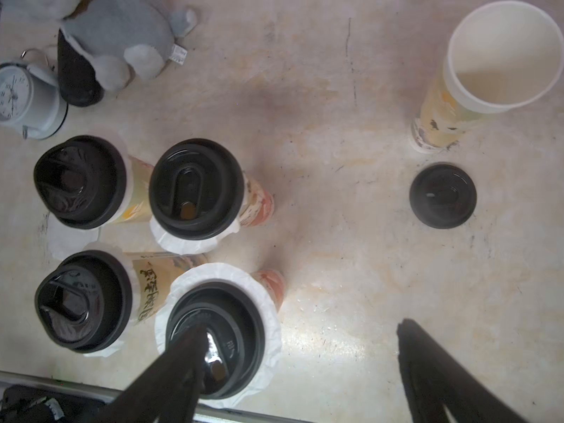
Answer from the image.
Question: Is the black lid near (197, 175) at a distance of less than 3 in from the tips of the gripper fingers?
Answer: No

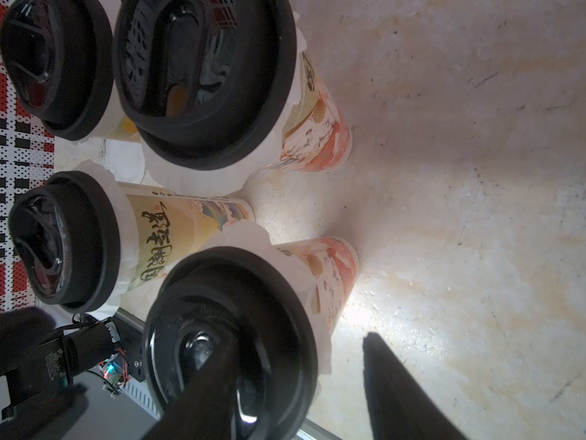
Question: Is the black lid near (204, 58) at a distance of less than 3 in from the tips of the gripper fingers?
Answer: No

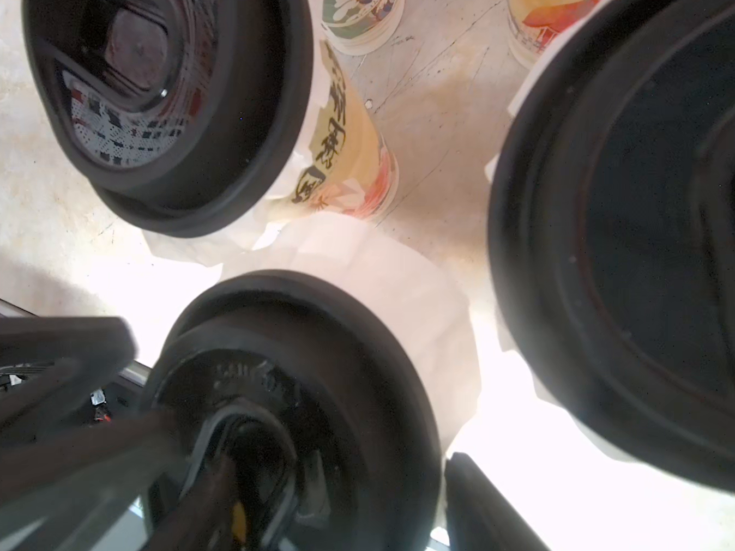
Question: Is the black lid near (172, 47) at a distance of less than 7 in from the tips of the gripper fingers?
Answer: Yes

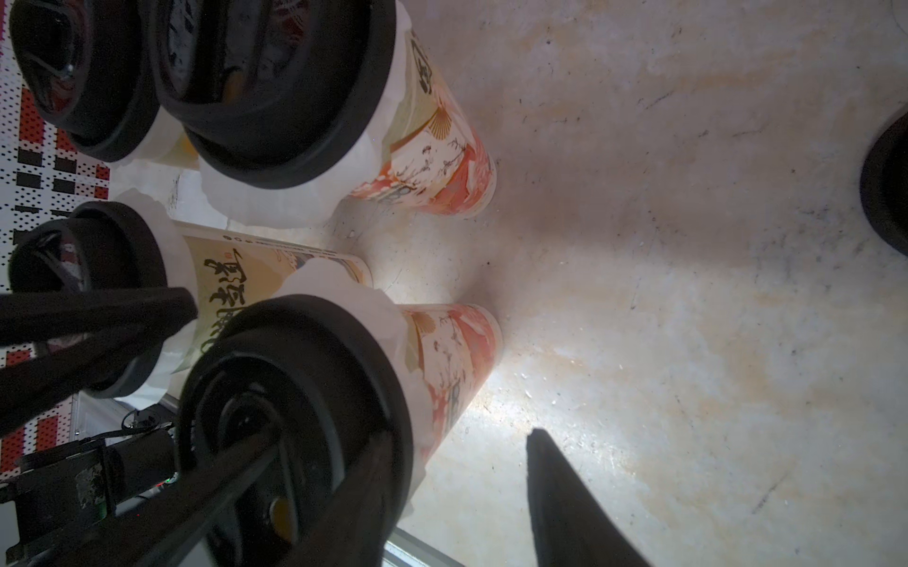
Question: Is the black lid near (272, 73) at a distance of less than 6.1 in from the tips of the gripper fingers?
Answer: Yes

